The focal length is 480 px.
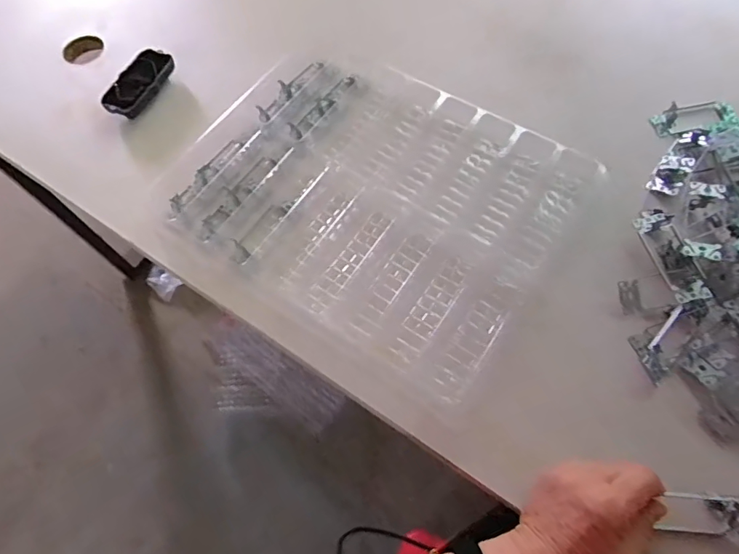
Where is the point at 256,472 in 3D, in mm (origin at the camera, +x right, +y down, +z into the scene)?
(-263, 456, 1119)

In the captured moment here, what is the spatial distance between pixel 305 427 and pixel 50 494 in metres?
0.633

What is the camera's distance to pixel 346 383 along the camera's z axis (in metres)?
0.477

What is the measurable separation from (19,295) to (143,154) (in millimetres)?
1199

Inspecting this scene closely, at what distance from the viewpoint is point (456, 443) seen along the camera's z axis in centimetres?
44.6

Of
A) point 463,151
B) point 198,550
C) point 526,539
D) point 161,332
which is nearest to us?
point 526,539

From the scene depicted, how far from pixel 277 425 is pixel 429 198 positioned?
2.517ft

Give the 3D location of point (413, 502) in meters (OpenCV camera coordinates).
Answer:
(0.095, 0.484, 1.034)

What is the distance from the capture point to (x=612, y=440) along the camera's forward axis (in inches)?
17.82

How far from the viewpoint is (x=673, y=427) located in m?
0.444

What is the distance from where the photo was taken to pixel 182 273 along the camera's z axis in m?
0.532

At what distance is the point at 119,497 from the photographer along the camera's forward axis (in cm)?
113.8

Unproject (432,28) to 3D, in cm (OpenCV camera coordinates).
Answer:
(11.5, -45.3, 87.9)

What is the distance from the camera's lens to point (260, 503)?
1.103 metres

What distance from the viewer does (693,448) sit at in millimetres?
437

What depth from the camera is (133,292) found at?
1336 millimetres

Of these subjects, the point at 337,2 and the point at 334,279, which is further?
the point at 337,2

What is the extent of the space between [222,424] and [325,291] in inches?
30.88

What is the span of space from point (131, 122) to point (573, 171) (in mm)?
555

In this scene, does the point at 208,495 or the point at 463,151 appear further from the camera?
the point at 208,495

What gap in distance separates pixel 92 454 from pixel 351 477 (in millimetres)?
650

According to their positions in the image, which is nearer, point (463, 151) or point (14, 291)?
point (463, 151)

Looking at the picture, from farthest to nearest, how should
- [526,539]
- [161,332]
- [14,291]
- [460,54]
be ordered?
[14,291] → [161,332] → [460,54] → [526,539]
